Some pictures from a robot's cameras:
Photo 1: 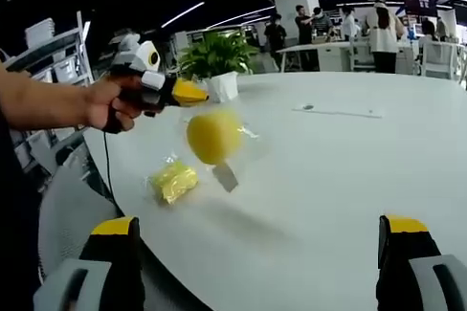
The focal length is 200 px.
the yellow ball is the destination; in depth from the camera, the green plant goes closer
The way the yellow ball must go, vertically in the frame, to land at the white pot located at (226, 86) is up.
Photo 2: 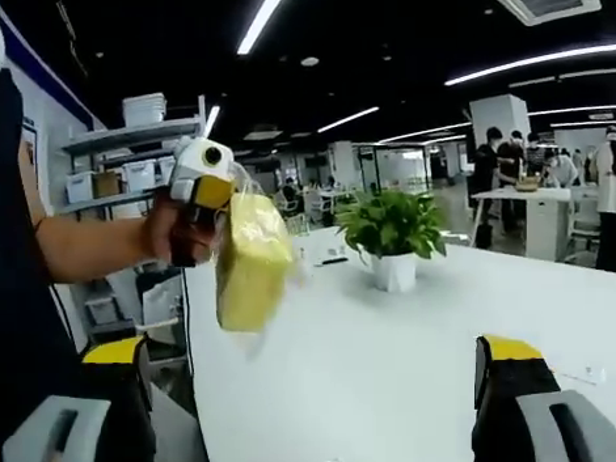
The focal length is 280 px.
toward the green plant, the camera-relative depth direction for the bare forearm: farther
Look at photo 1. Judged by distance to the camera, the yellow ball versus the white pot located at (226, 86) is closer.
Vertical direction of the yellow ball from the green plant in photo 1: down
